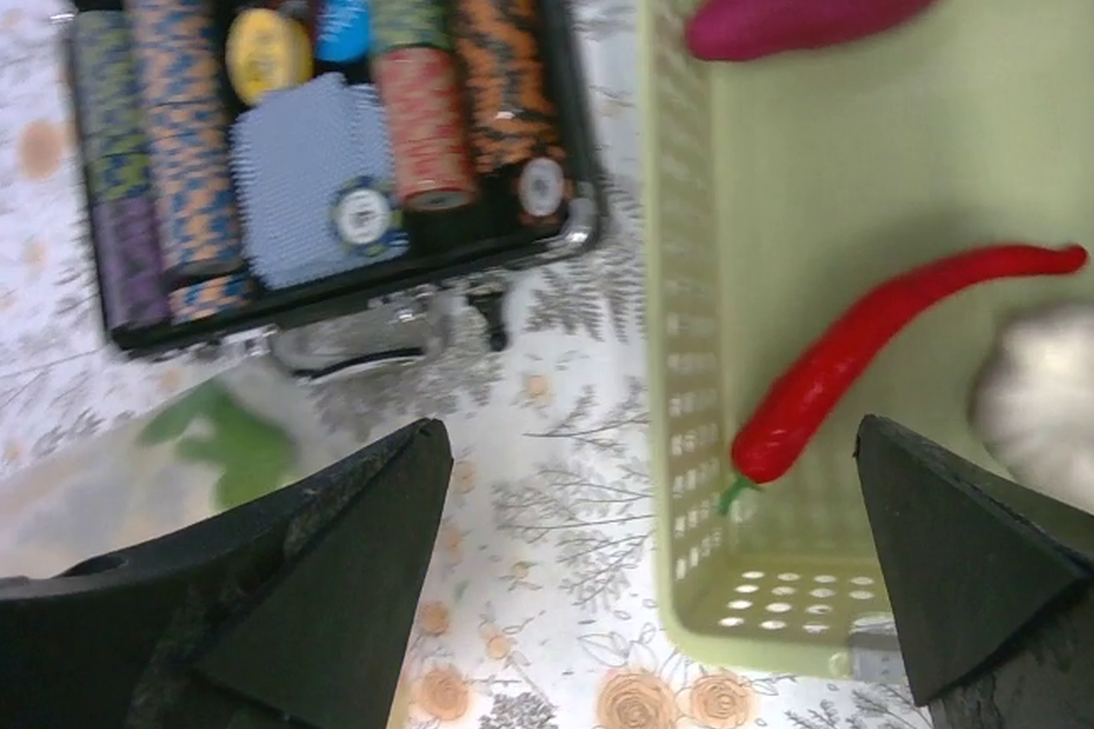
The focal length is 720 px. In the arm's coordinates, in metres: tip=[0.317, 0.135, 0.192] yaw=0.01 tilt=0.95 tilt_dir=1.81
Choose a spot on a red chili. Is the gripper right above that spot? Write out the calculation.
Red chili: at (807, 389)
Where the gripper would land: (771, 406)
Offset right in the picture ≈ 0.015 m
Offset up in the picture ≈ 0.008 m
Picture right, in the arm's axes = (cos(yaw), sin(yaw)) = (cos(0.01), sin(0.01)) = (1.000, 0.010)
Picture up, in the arm's axes = (-sin(yaw), cos(yaw)) = (-0.010, 1.000)
Move = offset right × picture right + offset up × picture up = 0.015 × (1.000, 0.010) + 0.008 × (-0.010, 1.000) = (0.015, 0.008) m
New position = tip + move = (0.317, 0.135) + (0.015, 0.008) = (0.332, 0.143) m
Length of the move = √(0.015² + 0.008²) = 0.017 m
Lined up (within 0.02 m)? 0.017 < 0.02, so yes
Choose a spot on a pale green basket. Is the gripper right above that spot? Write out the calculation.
Pale green basket: at (858, 159)
Where the gripper would land: (771, 406)
Offset right in the picture ≈ 0.035 m
Offset up in the picture ≈ 0.107 m
Picture right, in the arm's axes = (cos(yaw), sin(yaw)) = (cos(0.01), sin(0.01)) = (1.000, 0.010)
Picture up, in the arm's axes = (-sin(yaw), cos(yaw)) = (-0.010, 1.000)
Move = offset right × picture right + offset up × picture up = 0.035 × (1.000, 0.010) + 0.107 × (-0.010, 1.000) = (0.034, 0.107) m
New position = tip + move = (0.317, 0.135) + (0.034, 0.107) = (0.351, 0.242) m
Length of the move = √(0.034² + 0.107²) = 0.112 m
Lined up (within 0.02 m)? 0.112 ≥ 0.02, so no
